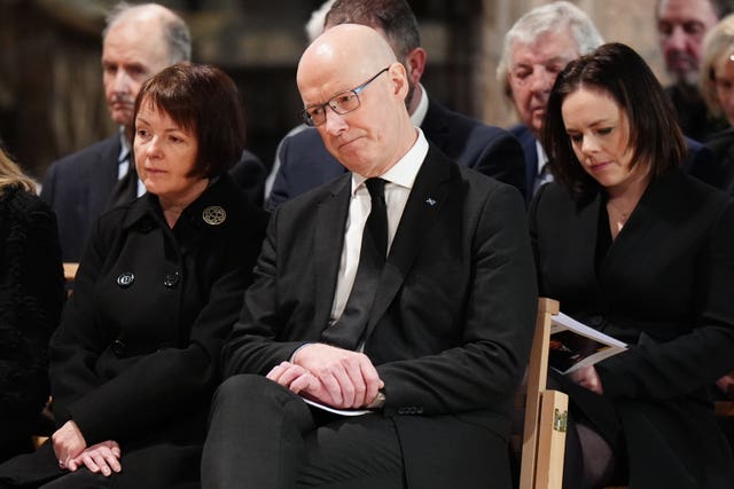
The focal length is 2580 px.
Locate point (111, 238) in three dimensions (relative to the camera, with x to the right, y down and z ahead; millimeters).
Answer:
(-798, -18, 8055)

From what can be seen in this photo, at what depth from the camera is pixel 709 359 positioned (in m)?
7.52

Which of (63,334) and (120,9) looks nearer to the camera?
(63,334)

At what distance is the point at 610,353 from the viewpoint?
7395 millimetres

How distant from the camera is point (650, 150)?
7.93 m

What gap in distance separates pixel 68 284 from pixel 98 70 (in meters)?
12.7

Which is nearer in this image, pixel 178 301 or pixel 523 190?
pixel 178 301

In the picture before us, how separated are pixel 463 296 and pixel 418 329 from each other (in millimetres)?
155

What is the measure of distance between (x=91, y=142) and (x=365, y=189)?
13.7 metres

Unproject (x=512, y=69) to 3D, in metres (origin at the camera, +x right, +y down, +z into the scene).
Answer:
(0.57, -0.69, 10.20)

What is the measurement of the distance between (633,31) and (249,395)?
7786 millimetres

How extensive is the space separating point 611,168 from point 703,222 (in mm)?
354

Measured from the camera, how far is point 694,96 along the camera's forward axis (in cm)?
1116

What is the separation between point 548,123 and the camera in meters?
8.30

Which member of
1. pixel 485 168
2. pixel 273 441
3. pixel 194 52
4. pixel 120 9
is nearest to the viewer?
pixel 273 441

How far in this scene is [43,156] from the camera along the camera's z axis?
21.2 m

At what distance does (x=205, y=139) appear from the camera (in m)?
7.89

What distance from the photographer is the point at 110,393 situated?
294 inches

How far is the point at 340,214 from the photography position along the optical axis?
7496 millimetres

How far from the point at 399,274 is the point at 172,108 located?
1117 mm

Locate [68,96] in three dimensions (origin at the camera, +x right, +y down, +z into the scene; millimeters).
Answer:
(-2505, -1240, 21594)

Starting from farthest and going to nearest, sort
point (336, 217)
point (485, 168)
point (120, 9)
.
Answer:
point (120, 9) → point (485, 168) → point (336, 217)

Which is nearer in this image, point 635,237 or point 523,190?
point 635,237
